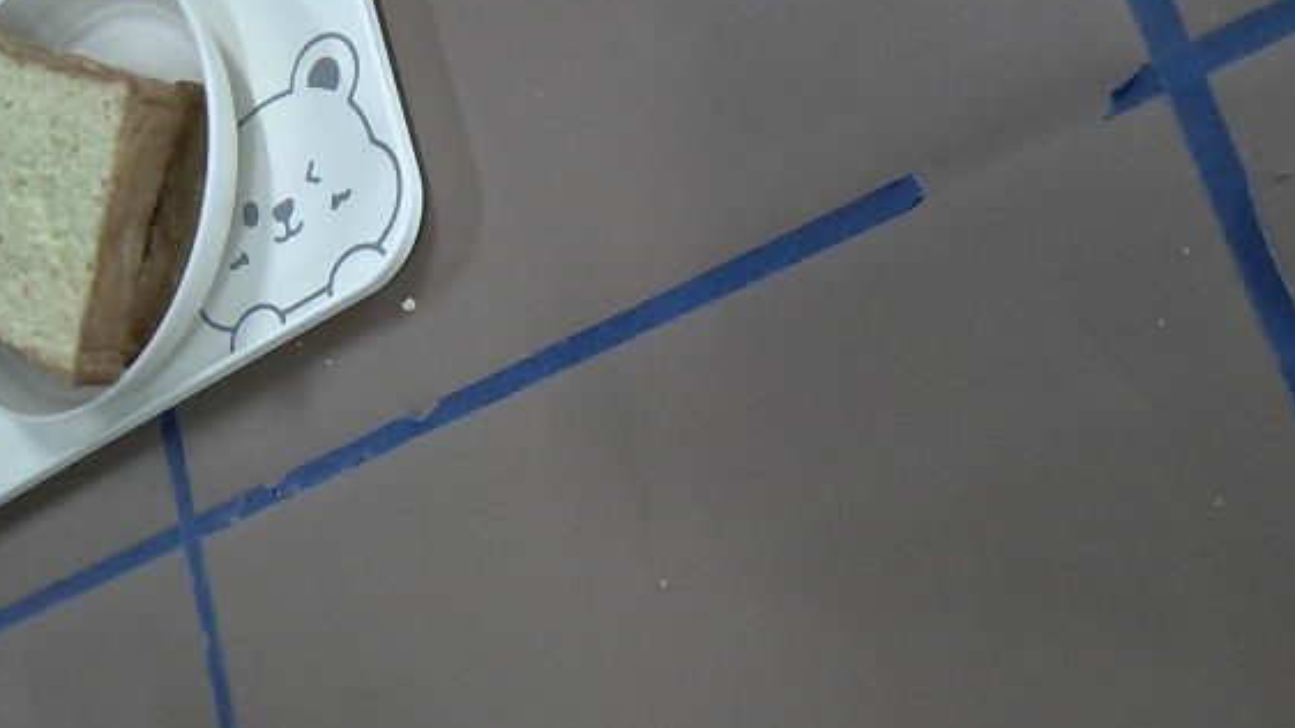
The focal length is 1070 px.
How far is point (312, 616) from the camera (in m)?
0.402
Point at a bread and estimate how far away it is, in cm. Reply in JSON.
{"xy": [77, 139], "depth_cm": 41.1}
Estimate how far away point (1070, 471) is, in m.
0.283
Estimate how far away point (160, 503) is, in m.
0.445
